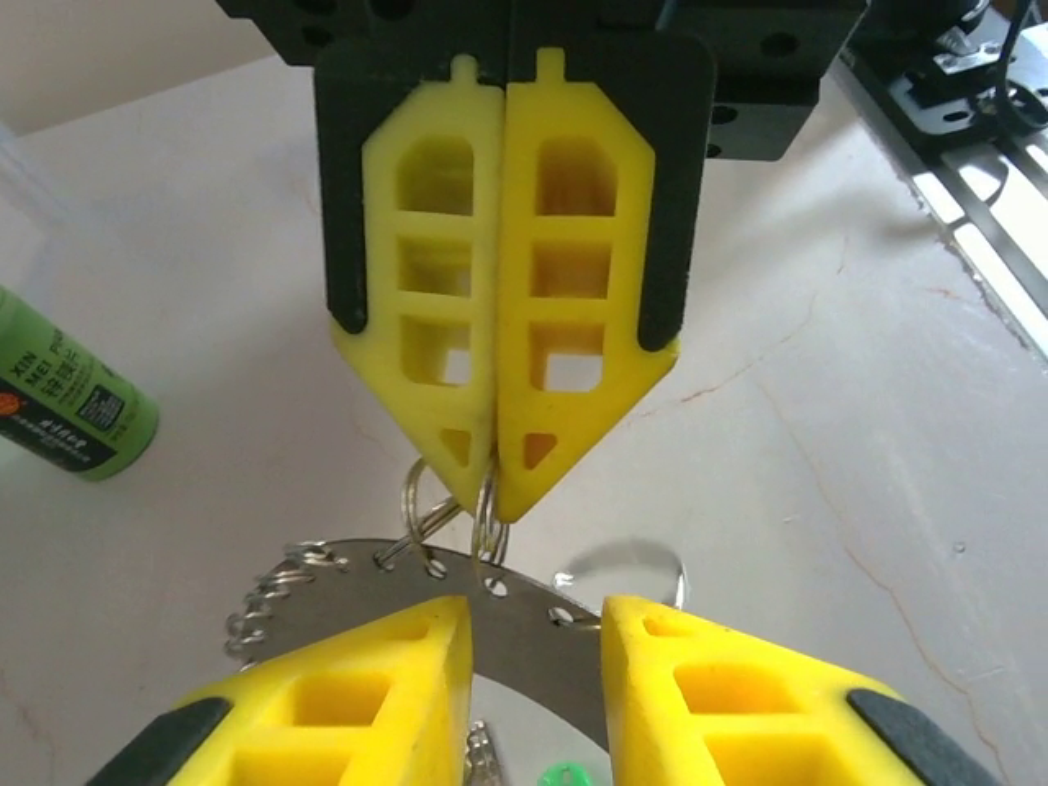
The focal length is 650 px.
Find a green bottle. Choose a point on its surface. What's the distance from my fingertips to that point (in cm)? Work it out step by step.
Where the fingertips would meet: pixel (535, 631), depth ≈ 9.4 cm
Green bottle: pixel (67, 408), depth ≈ 27.6 cm
Ahead = object depth − fingertip depth = 27.6 − 9.4 = 18.2 cm
Right of the fingertips ≈ -20.0 cm
Down from the fingertips ≈ -2.8 cm
Total distance = √(ahead² + right² + down²) = √(18.2² + (-20.0)² + (-2.8)²) = 27.2 cm
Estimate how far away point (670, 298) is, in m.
0.085
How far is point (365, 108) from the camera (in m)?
0.083
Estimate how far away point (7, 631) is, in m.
0.272
